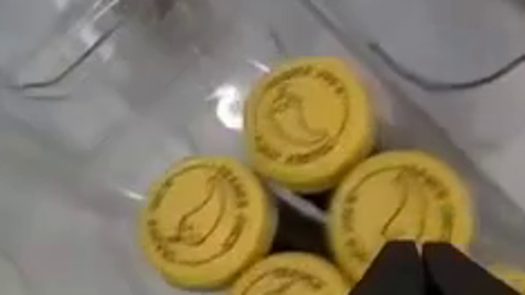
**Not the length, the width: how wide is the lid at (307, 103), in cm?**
roughly 4.9 centimetres

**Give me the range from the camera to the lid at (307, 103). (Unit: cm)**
roughly 26.7 centimetres

